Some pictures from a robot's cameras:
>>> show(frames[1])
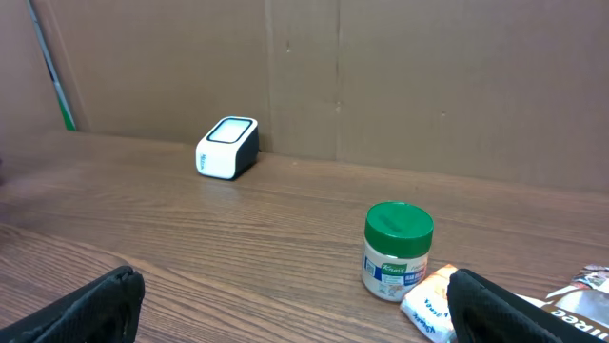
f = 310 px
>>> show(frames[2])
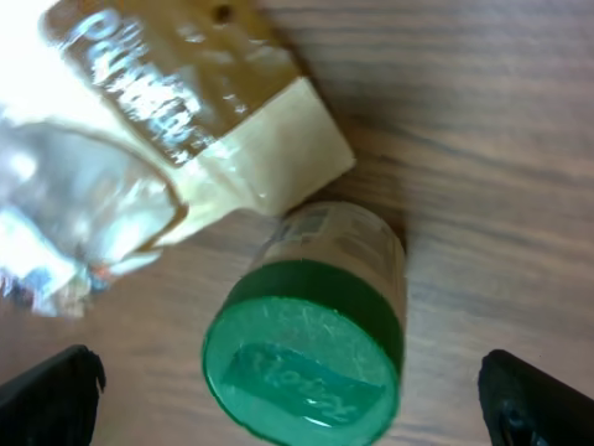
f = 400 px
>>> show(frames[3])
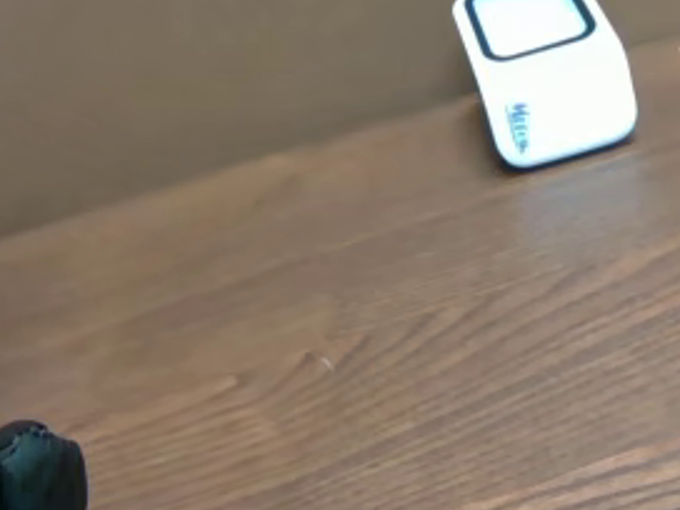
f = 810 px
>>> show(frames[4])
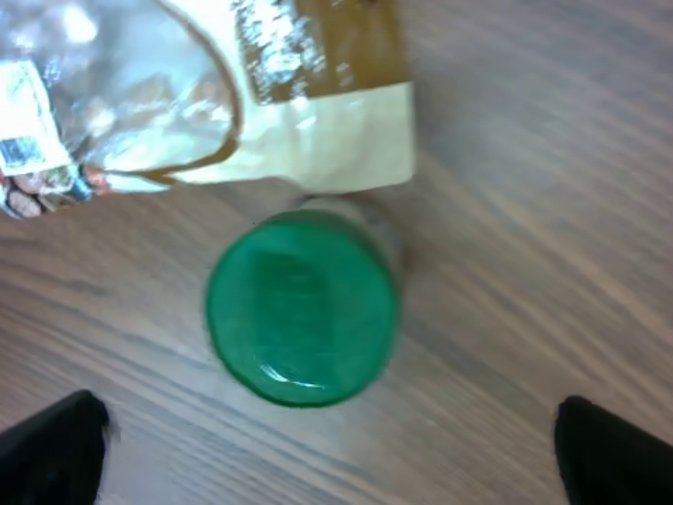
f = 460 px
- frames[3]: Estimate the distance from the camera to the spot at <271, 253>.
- 51.3 cm
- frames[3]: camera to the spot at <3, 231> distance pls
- 69.8 cm
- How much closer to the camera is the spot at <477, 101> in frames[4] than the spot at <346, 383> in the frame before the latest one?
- 18.3 cm
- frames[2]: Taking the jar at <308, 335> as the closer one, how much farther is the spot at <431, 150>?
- 5.3 cm
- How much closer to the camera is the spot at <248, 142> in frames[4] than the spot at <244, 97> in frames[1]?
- 47.5 cm
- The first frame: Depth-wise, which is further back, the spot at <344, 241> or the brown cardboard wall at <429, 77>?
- the brown cardboard wall at <429, 77>
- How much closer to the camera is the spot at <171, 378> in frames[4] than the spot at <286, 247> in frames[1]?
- 14.0 cm
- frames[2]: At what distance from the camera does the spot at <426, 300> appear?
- 19.9 cm
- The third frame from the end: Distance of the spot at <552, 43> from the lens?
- 14.5 cm
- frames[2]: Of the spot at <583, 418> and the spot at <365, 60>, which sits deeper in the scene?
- the spot at <365, 60>
